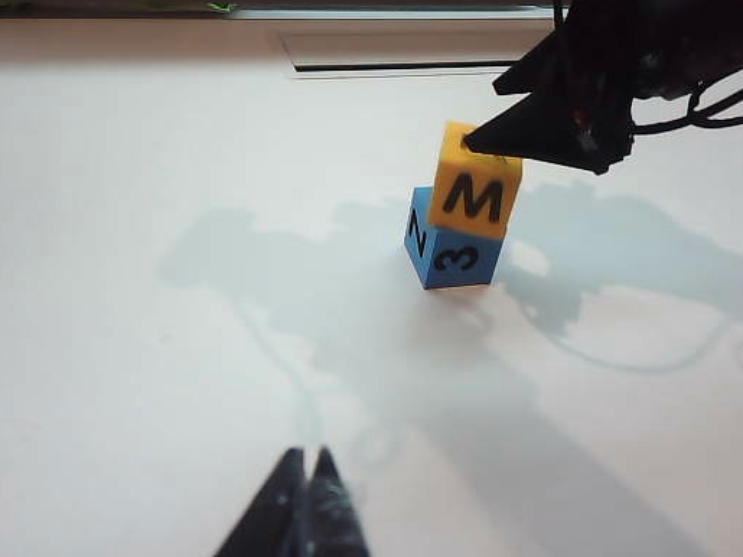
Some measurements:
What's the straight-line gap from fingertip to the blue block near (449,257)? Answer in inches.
About 13 in.
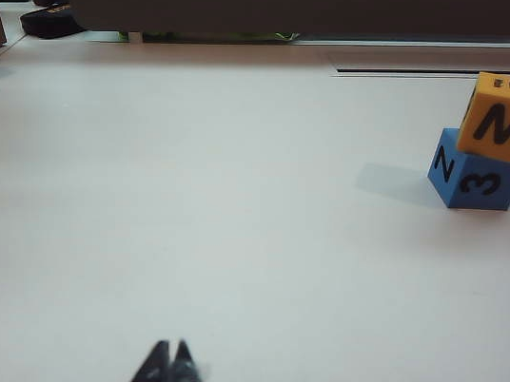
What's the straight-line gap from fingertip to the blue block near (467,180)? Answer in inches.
About 13 in.
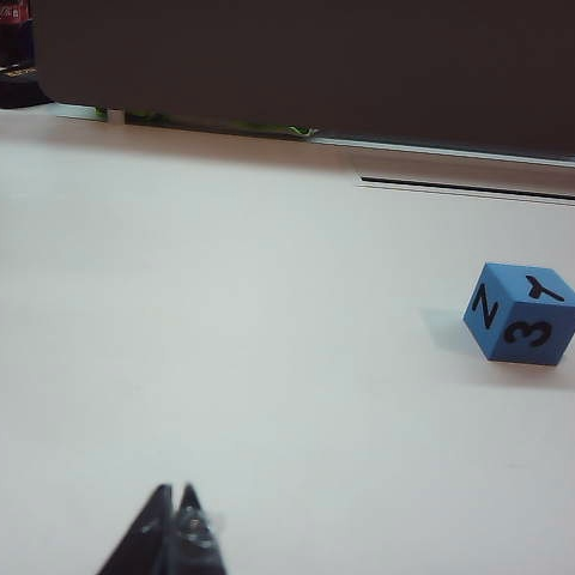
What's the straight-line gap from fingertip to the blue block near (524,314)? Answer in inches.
About 13 in.
